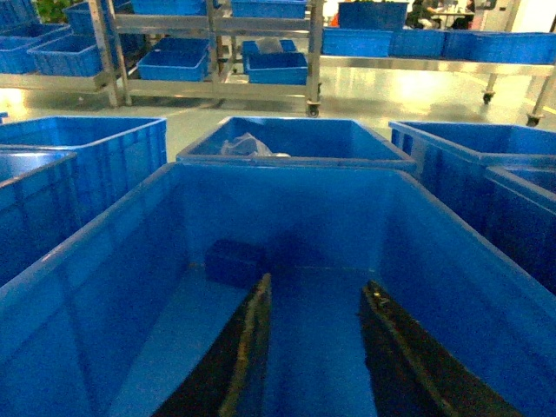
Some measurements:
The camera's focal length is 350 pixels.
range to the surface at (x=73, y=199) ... 51.6 cm
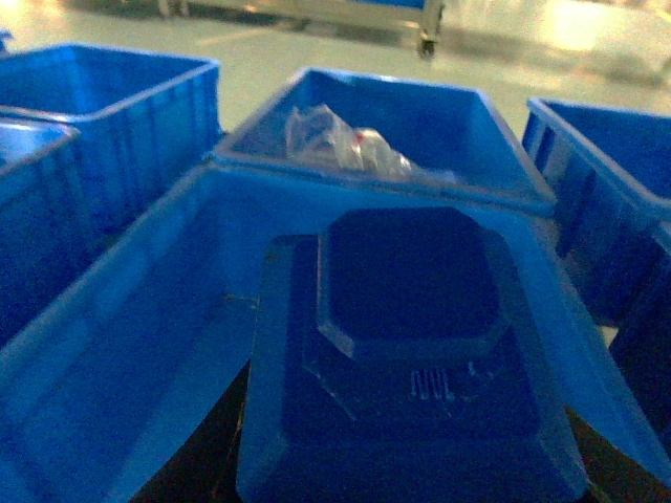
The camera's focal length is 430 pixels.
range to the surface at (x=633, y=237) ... 43.2 cm
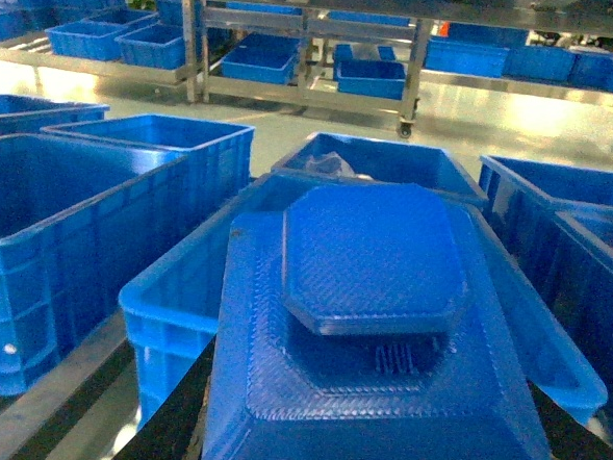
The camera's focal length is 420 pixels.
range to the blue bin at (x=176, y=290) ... 36.0 cm
